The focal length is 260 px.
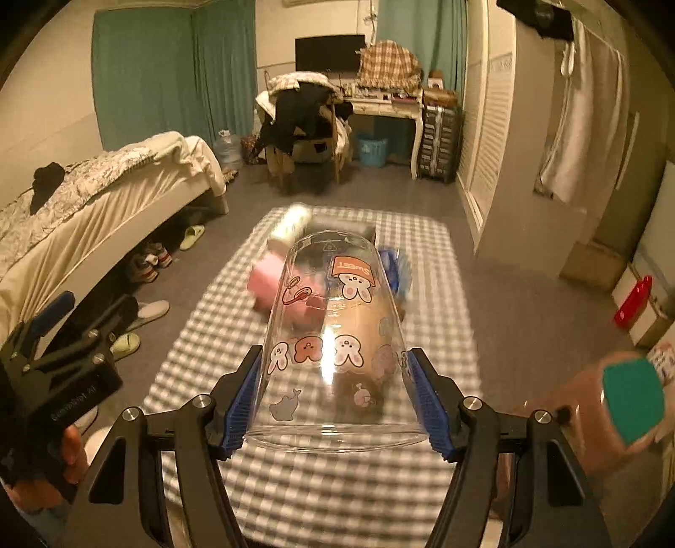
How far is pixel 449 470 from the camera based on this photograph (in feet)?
0.624

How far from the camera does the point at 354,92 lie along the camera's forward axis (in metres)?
1.920

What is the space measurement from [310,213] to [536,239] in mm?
1311

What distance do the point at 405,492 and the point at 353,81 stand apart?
2887mm

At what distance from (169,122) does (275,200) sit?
2169 millimetres

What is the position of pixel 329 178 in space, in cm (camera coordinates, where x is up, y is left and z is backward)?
(90.6, 7.4, -213.7)

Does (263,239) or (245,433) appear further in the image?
(263,239)

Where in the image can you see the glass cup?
(338, 337)

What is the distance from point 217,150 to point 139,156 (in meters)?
1.680

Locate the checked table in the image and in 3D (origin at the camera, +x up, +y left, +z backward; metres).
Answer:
(321, 485), at (-0.189, 0.015, -0.189)

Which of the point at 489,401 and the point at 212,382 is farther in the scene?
the point at 489,401

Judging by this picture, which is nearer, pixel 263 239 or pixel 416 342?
pixel 416 342

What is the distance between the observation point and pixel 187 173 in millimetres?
1228

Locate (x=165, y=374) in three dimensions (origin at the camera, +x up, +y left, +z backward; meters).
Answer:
(-0.119, 0.224, -0.268)

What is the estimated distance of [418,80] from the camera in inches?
70.76

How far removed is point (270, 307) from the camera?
0.356 m

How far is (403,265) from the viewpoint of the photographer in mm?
328

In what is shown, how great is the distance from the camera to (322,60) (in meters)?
1.919

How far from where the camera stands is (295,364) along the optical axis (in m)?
0.085
